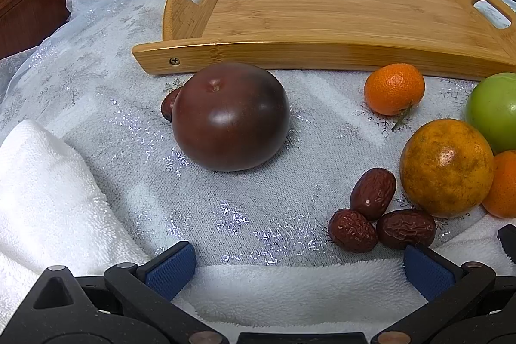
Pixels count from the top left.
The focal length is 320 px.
Operator: Camera distance of the big orange located at column 447, row 166 (inches)?
Robot: Roughly 5.6 inches.
Operator: Measure the width of the dark plum located at column 229, row 117 from the image. I need it in inches.
Robot: Roughly 2.5 inches.
Operator: What distance separates the green fruit located at column 508, row 112 from the camera (inches)?
Robot: Roughly 6.4 inches.
Operator: Which of the wooden tray located at column 338, row 5 or the dark plum located at column 229, row 117 is the shorter distance from the camera?
Robot: The dark plum.
Operator: How much is the distance from the big orange located at column 447, row 166 to the white towel located at column 303, row 284 (inches)?
Robot: Roughly 3.5 inches.
Operator: In terms of distance to the camera, which is greater: the cloth located at column 130, row 78 or the white towel located at column 303, row 284?
Robot: The cloth.
Operator: Give me the range from the camera to the small tangerine located at column 514, row 183. I need it in inches.
Robot: Roughly 5.9 inches.
